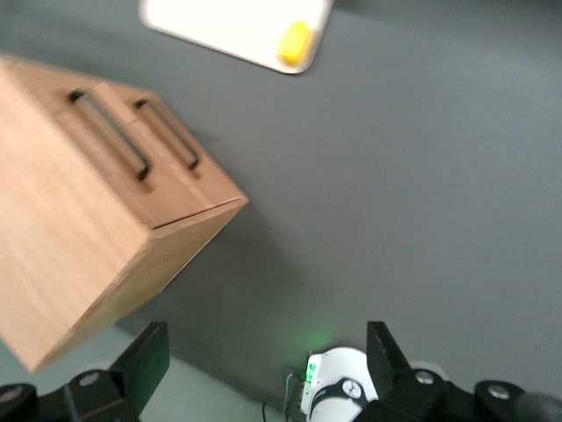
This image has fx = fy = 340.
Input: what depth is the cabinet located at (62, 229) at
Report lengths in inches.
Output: 19.1 inches
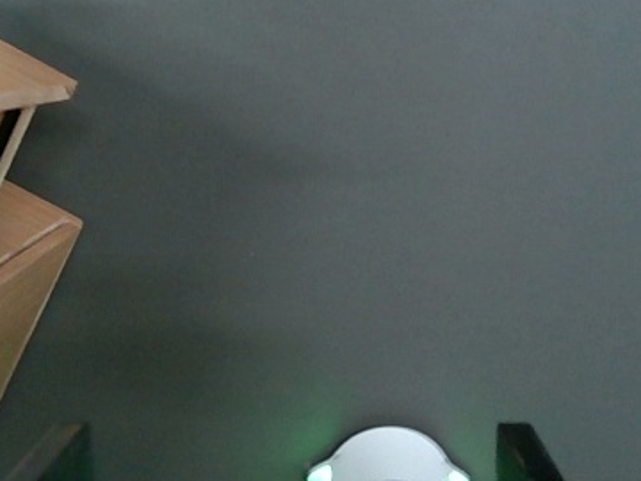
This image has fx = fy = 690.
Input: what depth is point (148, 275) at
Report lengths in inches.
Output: 29.9 inches
